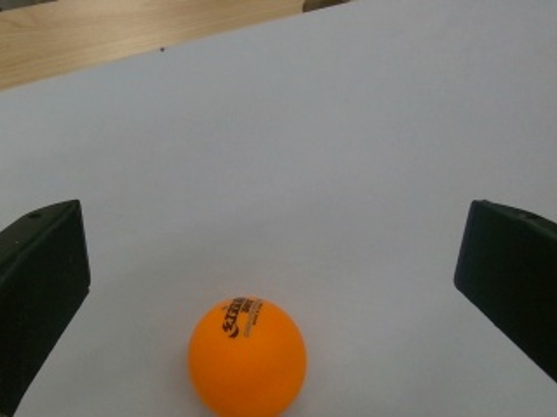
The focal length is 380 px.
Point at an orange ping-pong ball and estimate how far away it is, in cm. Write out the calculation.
Location: (246, 357)
Endpoints: (188, 357), (307, 357)
Apparent size = 307 - 188 = 119 px
Real size ≈ 3.8 cm
Depth = focal length · real size / apparent size = 380 · 3.8 / 119 = 12.1 cm
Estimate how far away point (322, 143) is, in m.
0.206
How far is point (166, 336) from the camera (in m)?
0.151
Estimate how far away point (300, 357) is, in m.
0.122
